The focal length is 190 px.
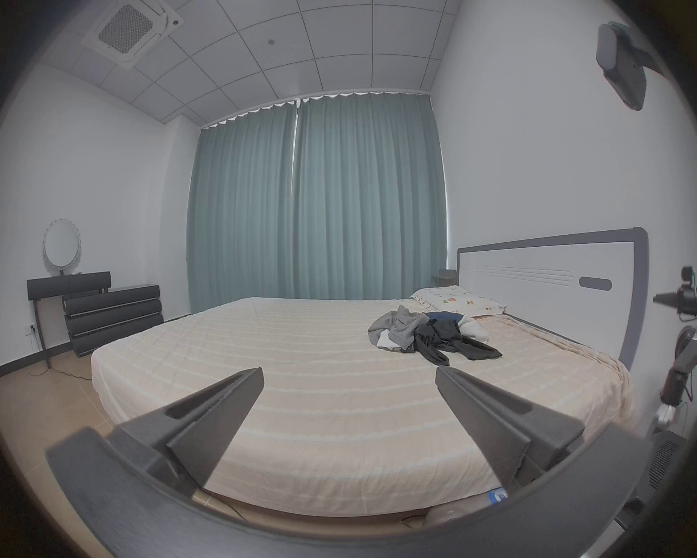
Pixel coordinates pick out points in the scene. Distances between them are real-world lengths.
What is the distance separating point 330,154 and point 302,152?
0.337m

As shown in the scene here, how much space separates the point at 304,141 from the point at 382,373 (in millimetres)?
2411

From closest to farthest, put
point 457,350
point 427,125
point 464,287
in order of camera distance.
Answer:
point 457,350 < point 464,287 < point 427,125

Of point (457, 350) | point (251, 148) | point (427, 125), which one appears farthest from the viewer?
point (251, 148)

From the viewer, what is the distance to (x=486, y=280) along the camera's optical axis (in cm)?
112.3

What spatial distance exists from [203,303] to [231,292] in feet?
1.784

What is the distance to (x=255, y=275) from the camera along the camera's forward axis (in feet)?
6.802

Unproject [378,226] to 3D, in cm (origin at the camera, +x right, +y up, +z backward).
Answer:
(31.8, 53.4, -190.3)

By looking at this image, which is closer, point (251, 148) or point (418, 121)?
point (418, 121)

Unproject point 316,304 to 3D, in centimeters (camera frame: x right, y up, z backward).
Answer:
(-24.5, -20.9, -148.1)

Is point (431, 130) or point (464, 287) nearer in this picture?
point (464, 287)

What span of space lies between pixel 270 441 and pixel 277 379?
0.221 m

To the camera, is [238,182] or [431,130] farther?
[238,182]

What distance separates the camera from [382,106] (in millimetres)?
1764

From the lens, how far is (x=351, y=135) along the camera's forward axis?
6.016 feet

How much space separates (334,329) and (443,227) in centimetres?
165.2

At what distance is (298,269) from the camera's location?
6.621 feet

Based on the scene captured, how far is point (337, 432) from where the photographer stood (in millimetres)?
310

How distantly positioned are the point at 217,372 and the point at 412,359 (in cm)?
63.8

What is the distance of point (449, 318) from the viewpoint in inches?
29.97

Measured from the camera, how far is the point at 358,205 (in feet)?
6.235

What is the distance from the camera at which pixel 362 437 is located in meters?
0.298

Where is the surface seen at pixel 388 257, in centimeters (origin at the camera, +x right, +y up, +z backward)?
(43.1, 22.1, -192.2)
